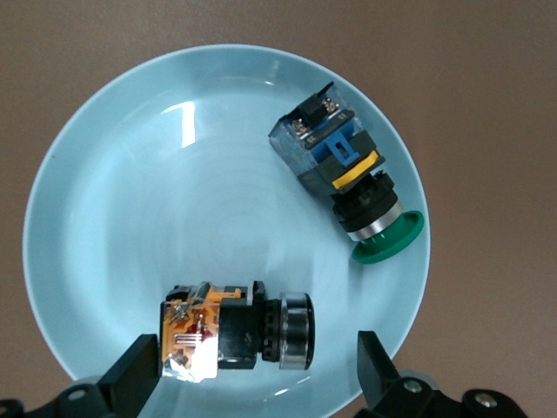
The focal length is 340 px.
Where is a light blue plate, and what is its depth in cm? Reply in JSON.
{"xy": [130, 174], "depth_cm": 16.3}
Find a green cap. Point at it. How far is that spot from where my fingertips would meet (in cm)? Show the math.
Where the fingertips would meet: at (259, 340), depth ≈ 16.4 cm
Green cap: at (390, 239), depth ≈ 15.5 cm
Forward = object depth - fingertip depth = 15.5 - 16.4 = -0.9 cm
Right of the fingertips ≈ 6.1 cm
Down from the fingertips ≈ -5.0 cm
Straight-line distance = √(forward² + right² + down²) = √((-0.9)² + 6.1² + (-5.0)²) = 7.9 cm
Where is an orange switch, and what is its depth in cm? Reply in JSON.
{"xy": [236, 331], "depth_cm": 14.3}
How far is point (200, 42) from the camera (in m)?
0.169
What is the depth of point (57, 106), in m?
0.160
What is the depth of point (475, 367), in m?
0.196
